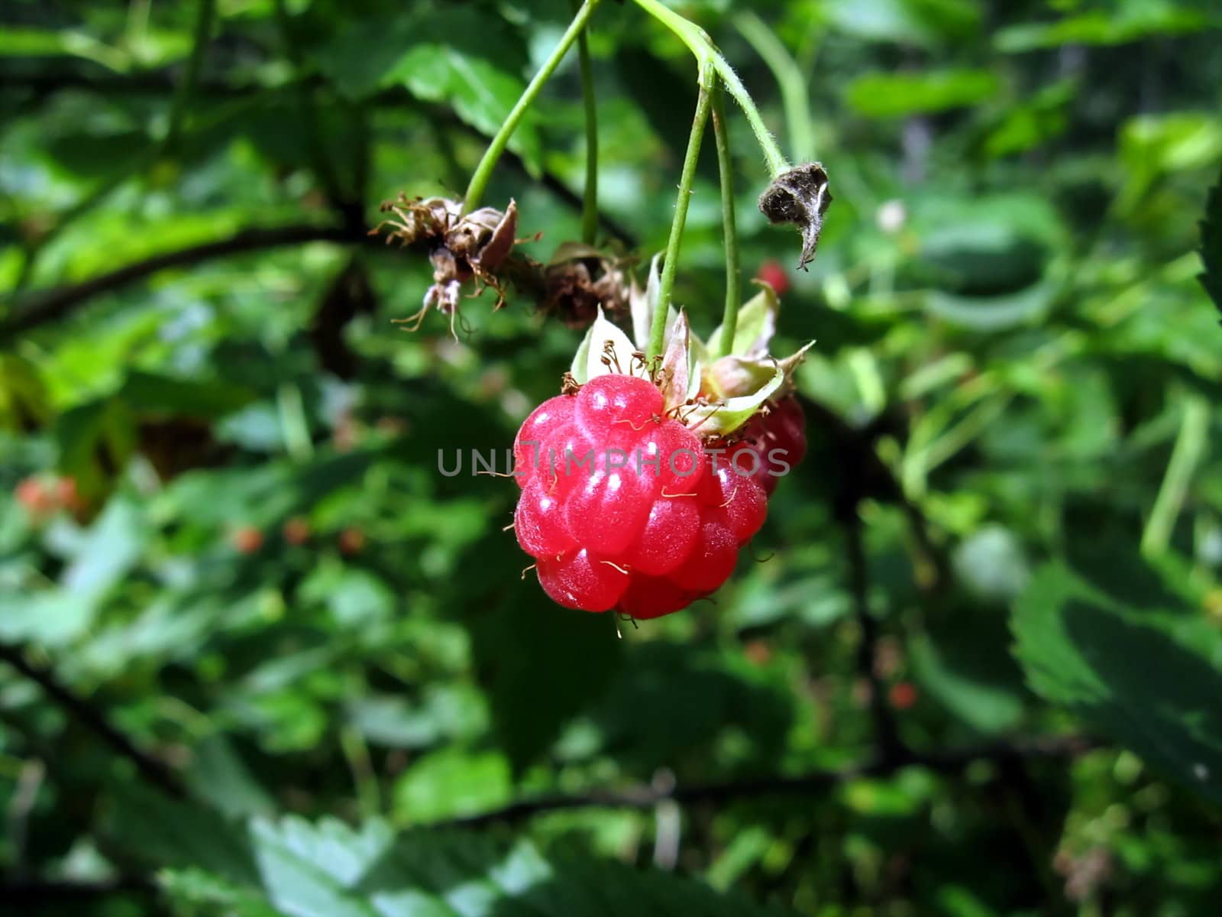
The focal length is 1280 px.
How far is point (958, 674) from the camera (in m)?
0.160
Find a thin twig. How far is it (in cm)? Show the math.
Pixel: (791, 784)
Edges: (449, 823), (1094, 745)
Size in the image = sqrt((1094 - 449)^2 + (823 - 745)^2) = 650 px
Actual size ≈ 7.3 cm
Distance = focal length * actual size / size in the image = 1280 * 7.3 / 650 = 14.4 cm
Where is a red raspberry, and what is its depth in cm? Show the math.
Pixel: (638, 497)
Edges: (513, 516), (800, 458)
Size in the image = sqrt((800 - 513)^2 + (516 - 458)^2) = 293 px
Actual size ≈ 1.8 cm
Distance = focal length * actual size / size in the image = 1280 * 1.8 / 293 = 7.9 cm
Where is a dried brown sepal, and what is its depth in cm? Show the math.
Pixel: (454, 248)
Edges: (388, 201), (504, 286)
Size in the image = sqrt((504 - 388)^2 + (286 - 201)^2) = 144 px
Actual size ≈ 1.0 cm
Distance = focal length * actual size / size in the image = 1280 * 1.0 / 144 = 8.9 cm
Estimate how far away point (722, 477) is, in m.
0.081
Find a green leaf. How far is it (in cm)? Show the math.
Pixel: (440, 66)
Edges: (337, 37), (533, 113)
Size in the image = sqrt((533 - 337)^2 + (113 - 37)^2) = 210 px
Actual size ≈ 1.7 cm
Distance = focal length * actual size / size in the image = 1280 * 1.7 / 210 = 10.4 cm
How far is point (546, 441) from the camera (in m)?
0.081
